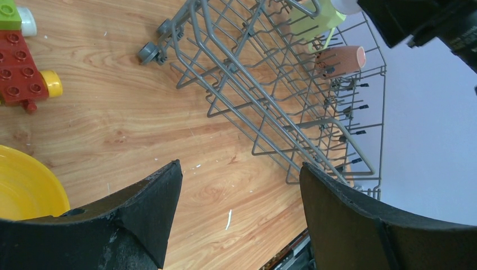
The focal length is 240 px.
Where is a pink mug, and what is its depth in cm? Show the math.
Location: (342, 60)
Edge pixels: (336, 46), (343, 74)
Size in the image = sqrt((343 - 336)^2 + (74 - 46)^2) = 29 px
Physical size ≈ 7.0 cm
Distance from the camera = focal length * physical size / size in the image = 240 * 7.0 / 29 = 57.9 cm
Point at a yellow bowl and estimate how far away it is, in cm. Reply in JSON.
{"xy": [34, 198], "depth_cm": 18.9}
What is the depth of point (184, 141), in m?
0.369
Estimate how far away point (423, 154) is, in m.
0.718
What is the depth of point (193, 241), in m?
0.353
